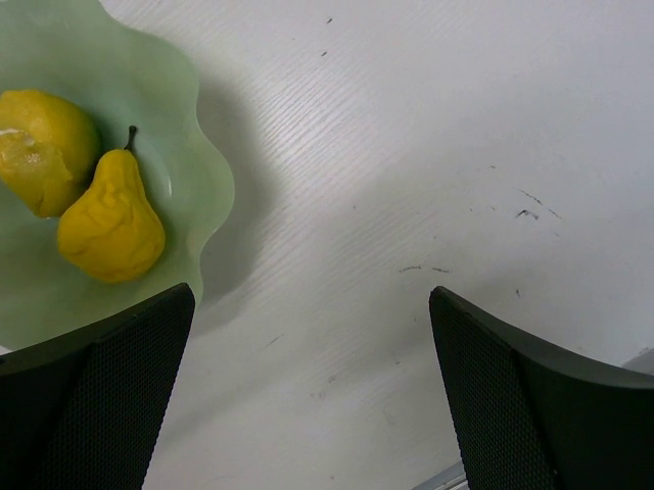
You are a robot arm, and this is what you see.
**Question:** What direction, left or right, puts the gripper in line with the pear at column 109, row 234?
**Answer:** left

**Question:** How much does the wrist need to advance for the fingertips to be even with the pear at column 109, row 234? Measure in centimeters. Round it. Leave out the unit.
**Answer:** 8

